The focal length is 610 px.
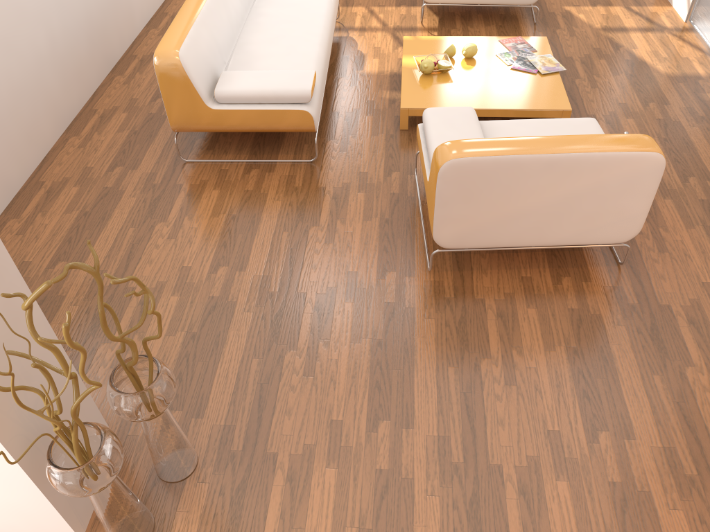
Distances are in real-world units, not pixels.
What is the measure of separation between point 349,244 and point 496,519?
1.46 metres

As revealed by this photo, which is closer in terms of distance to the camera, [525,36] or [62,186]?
[62,186]

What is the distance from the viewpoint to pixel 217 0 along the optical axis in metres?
3.77

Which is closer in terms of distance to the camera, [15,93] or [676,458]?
[676,458]

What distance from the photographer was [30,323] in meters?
1.41

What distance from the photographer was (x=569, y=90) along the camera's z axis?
405 cm

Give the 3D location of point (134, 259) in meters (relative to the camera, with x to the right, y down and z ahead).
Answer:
(-1.08, -0.03, 3.00)

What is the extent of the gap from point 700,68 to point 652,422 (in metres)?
3.01

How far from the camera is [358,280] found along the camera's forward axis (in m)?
2.85

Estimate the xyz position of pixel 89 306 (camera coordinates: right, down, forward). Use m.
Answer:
(-1.20, 0.18, 2.78)

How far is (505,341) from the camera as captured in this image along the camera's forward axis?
101 inches

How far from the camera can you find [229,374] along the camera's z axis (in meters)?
2.48

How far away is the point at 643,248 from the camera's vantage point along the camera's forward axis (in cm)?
294

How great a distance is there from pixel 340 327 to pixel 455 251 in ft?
2.04

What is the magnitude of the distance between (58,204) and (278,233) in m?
1.26

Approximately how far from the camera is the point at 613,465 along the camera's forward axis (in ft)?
7.07

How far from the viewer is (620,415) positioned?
2.29 metres

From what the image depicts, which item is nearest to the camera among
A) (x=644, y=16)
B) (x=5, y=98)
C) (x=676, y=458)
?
(x=676, y=458)

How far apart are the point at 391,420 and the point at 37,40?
3007 mm

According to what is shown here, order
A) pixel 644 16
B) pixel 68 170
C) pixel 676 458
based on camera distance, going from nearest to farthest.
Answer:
pixel 676 458 → pixel 68 170 → pixel 644 16

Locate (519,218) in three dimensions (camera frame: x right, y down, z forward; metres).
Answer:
(0.70, -0.20, 2.61)

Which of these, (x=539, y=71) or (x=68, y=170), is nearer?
(x=68, y=170)

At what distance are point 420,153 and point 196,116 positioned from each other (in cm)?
125
